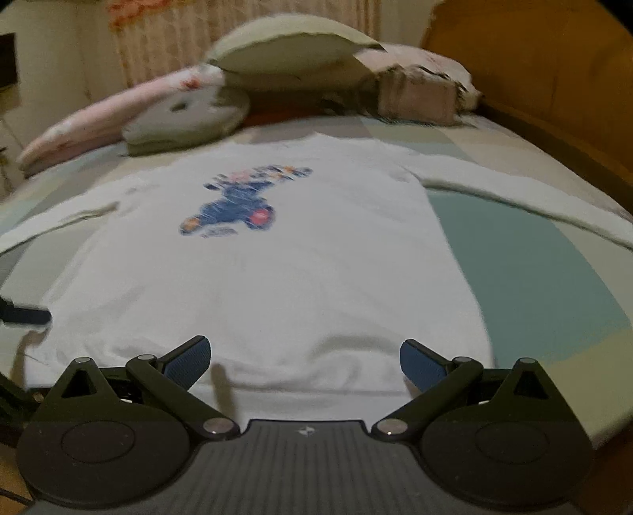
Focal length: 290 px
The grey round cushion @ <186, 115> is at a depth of 57.5cm.
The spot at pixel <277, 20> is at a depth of 52.7cm.
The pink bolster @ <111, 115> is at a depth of 74.3cm.
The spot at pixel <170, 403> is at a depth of 6.3cm.
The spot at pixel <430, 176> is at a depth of 33.8cm.
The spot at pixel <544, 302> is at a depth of 18.0cm.
